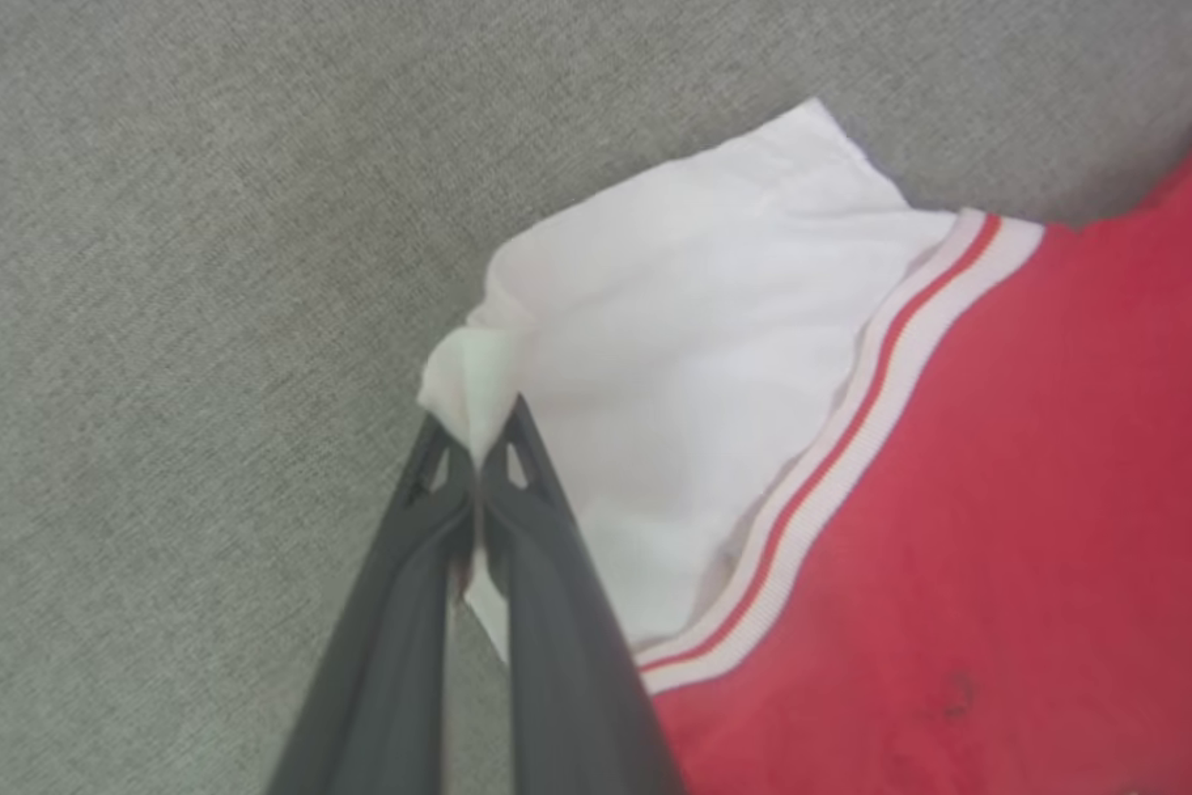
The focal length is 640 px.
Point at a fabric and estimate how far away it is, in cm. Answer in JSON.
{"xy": [683, 297], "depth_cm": 15.4}
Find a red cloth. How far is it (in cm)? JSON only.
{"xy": [1055, 642], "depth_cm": 16.7}
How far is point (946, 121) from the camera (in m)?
0.16
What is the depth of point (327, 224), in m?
0.16
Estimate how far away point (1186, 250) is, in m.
0.16
